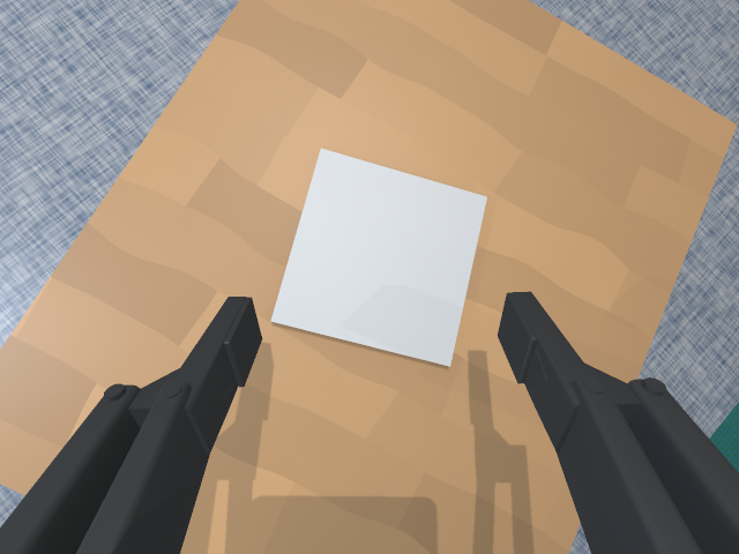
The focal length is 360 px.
Q1. Give me the depth of the tile @ (381, 259).
A1. I'd estimate 17.7 cm.

Q2. How far apart, point to point, are the tile @ (381, 259) and the spot at pixel (726, 334)?
A2. I'd say 19.9 cm.

Q3. Estimate depth: the spot at pixel (137, 351).
A3. The camera is 16.4 cm from the spot at pixel (137, 351).

Q4. I want to know how far the spot at pixel (80, 302) is from the camera.
A4. I'd say 16.4 cm.

Q5. Depth to the spot at pixel (199, 255), please.
A5. It's about 17.2 cm away.

